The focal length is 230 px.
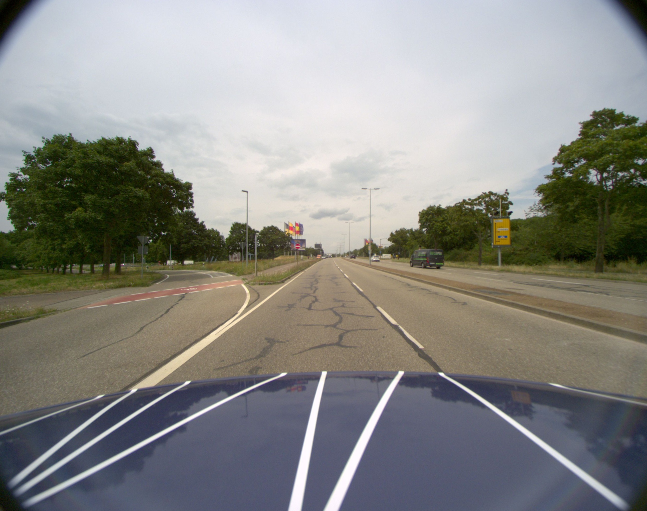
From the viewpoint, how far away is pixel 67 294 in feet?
39.5

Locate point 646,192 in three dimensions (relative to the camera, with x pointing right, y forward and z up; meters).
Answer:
(19.74, 13.94, 4.04)

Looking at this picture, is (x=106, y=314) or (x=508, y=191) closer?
(x=106, y=314)

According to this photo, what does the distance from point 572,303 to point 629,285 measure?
9.79 metres

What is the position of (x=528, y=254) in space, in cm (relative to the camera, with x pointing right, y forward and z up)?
(2551, 2842, 45)

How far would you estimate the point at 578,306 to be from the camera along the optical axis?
727cm

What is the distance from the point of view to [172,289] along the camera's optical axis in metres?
13.6

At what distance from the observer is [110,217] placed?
17726 millimetres

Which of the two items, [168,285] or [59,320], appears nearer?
[59,320]

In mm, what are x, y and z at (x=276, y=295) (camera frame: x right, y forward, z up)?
(-2036, 9666, -1608)

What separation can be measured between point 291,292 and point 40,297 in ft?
39.7

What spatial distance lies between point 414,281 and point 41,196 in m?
22.8

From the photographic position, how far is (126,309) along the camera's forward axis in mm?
8398

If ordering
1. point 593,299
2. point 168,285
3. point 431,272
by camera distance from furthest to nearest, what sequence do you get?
point 431,272
point 168,285
point 593,299

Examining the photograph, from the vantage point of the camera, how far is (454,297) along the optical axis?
8.74 meters

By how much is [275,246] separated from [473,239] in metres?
57.4

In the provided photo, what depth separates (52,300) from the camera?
10.4 metres

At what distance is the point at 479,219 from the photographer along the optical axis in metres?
26.2

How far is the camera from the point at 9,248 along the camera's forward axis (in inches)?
3019

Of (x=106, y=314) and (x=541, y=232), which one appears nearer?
(x=106, y=314)

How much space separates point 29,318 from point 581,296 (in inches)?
785

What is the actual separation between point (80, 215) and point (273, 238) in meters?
62.7

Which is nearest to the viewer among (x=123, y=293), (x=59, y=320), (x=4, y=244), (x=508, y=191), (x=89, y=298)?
(x=59, y=320)
